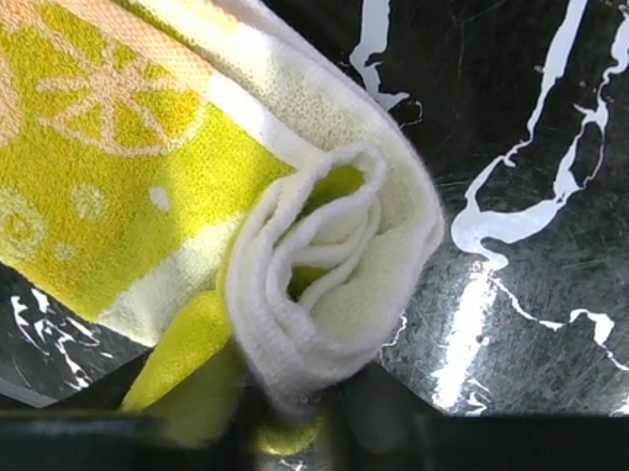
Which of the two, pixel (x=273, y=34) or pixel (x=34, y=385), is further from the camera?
pixel (x=34, y=385)
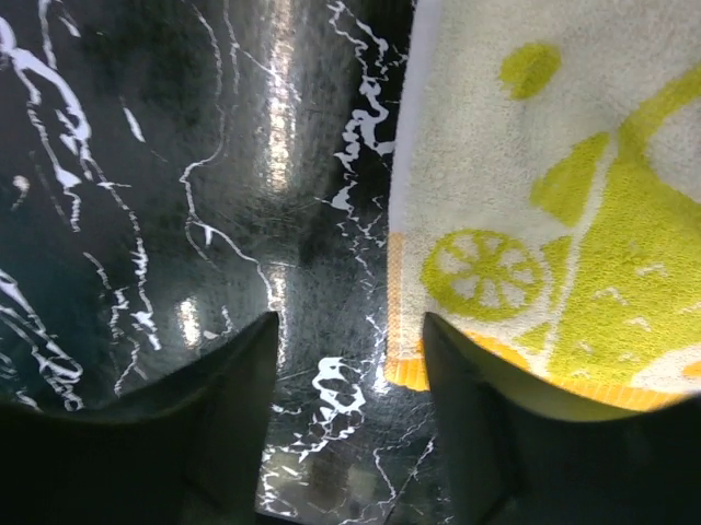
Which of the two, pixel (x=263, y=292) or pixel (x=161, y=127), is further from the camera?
pixel (x=263, y=292)
